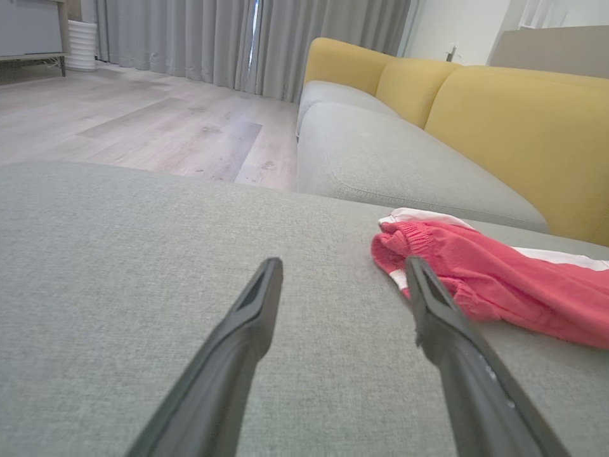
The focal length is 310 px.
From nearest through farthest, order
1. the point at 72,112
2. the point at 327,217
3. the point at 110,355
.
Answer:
the point at 110,355, the point at 327,217, the point at 72,112

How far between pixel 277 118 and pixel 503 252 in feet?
8.370

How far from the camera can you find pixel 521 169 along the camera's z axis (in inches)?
32.98

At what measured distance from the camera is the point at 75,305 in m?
0.195

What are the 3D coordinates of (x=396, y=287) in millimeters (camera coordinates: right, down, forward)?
(77, 49, 250)

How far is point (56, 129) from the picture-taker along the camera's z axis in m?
1.476

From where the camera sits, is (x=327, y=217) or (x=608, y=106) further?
(x=608, y=106)

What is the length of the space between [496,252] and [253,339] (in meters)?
0.239

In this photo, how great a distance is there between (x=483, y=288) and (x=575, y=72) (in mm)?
1335

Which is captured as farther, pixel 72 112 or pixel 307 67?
pixel 307 67

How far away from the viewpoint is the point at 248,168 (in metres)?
1.501

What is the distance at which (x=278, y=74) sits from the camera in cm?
339.3

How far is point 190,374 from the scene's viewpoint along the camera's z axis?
0.065 m

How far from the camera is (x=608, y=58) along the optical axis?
35.65 inches

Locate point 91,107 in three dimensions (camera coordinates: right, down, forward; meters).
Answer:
(-1.191, -0.679, 1.878)

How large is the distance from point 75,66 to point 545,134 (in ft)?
10.773

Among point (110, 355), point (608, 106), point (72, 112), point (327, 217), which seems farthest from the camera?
point (72, 112)

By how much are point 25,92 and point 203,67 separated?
1.824 metres

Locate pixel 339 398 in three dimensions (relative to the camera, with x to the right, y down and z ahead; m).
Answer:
(0.019, 0.093, 0.164)

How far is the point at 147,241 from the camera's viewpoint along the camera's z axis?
0.259 meters

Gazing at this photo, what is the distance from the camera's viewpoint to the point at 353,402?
0.535ft

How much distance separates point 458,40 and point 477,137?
1.316 meters

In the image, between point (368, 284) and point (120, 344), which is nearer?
point (120, 344)
